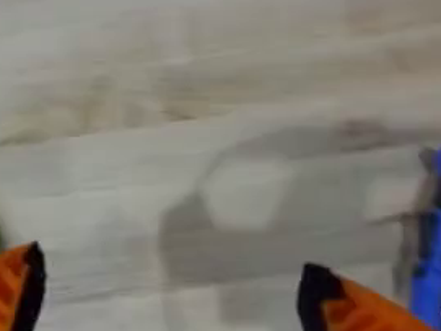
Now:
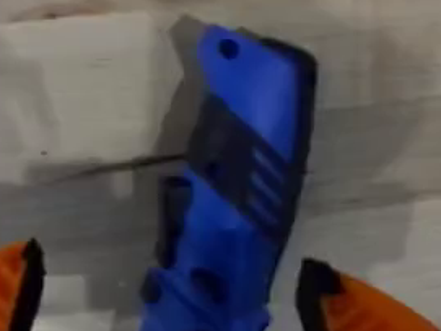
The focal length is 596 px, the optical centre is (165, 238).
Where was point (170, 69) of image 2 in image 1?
[421, 172]
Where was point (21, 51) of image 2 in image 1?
[350, 165]
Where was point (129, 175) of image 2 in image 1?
[399, 224]
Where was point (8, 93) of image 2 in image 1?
[343, 184]
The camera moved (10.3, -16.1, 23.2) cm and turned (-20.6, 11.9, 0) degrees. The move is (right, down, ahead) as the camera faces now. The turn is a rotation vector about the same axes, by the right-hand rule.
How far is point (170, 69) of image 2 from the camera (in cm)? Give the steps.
Same point in image 1: (421, 172)
Lens distortion: small
Without the rotation = (421, 172) rotated by (20.6, -11.9, 0) degrees = (303, -52)
Shift in x = 303 − 170 = 133 px
Pixels from centre = 303 − 165 = 138 px
Depth = (focal length × move right − pixels from centre × move ahead) / shift = (596 × 10.3 − 138 × 23.2) / 133 = (6138.8 − 3201.6) / 133 = 2937.2 / 133 = 22.1 cm
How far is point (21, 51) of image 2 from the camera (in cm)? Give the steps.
Same point in image 1: (350, 165)
Lens distortion: small
Without the rotation = (350, 165) rotated by (20.6, -11.9, 0) degrees = (233, -65)
Shift in x = 233 − 21 = 212 px
Pixels from centre = 233 − 165 = 68 px
Depth = (focal length × move right − pixels from centre × move ahead) / shift = (596 × 10.3 − 68 × 23.2) / 212 = (6138.8 − 1577.6) / 212 = 4561.2 / 212 = 21.5 cm
